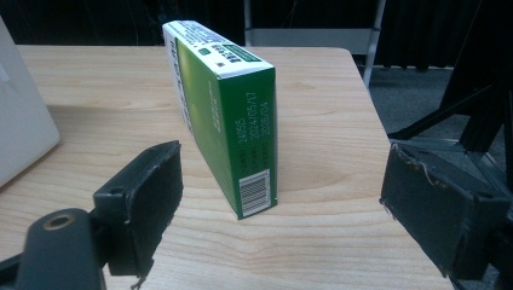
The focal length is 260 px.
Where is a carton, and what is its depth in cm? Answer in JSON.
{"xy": [224, 109], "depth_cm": 11.8}
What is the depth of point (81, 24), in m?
1.68
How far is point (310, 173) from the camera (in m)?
0.20
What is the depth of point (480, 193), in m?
0.06
